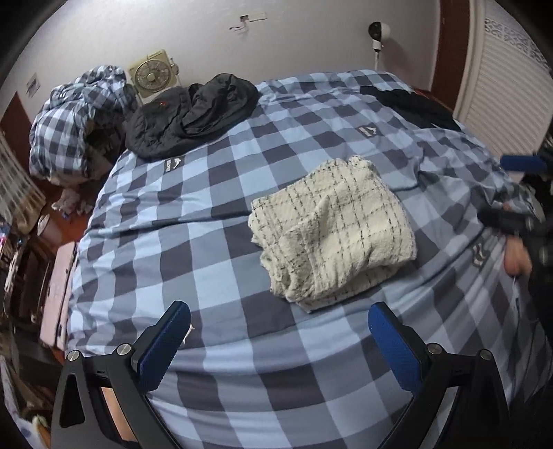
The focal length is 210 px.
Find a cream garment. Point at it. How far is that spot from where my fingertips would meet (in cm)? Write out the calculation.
Where the fingertips would meet: at (280, 294), depth ≈ 13.1 cm
Cream garment: at (333, 234), depth ≈ 31.7 cm
Forward = object depth - fingertip depth = 31.7 - 13.1 = 18.6 cm
Right of the fingertips ≈ 8.0 cm
Down from the fingertips ≈ -4.1 cm
Distance = √(forward² + right² + down²) = √(18.6² + 8.0² + (-4.1)²) = 20.7 cm
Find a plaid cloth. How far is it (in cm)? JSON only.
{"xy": [263, 373], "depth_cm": 28.9}
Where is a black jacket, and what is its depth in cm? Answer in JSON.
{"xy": [183, 119], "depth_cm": 65.0}
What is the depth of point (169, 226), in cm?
47.3
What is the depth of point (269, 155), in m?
0.565
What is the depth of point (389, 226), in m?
0.290
